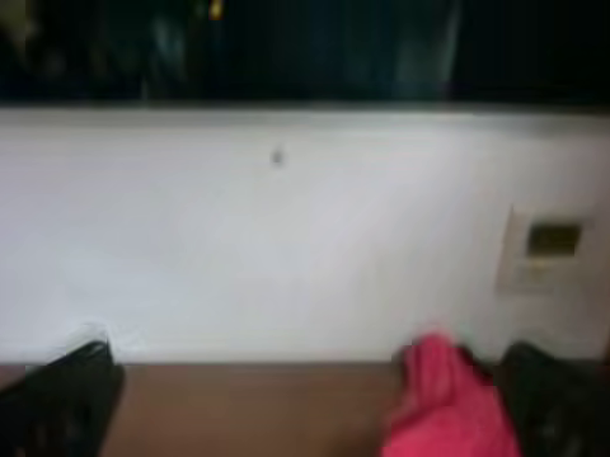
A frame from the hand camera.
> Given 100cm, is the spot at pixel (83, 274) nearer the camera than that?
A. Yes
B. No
A
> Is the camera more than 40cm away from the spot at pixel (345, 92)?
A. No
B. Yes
B
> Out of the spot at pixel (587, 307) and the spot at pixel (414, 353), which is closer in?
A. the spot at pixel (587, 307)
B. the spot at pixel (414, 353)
B
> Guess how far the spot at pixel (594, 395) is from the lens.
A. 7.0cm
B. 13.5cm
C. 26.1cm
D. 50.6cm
A
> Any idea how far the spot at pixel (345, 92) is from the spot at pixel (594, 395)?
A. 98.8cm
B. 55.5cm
B
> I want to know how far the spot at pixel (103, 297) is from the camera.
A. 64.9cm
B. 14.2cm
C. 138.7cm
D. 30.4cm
A
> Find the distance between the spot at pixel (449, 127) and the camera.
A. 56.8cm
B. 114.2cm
A
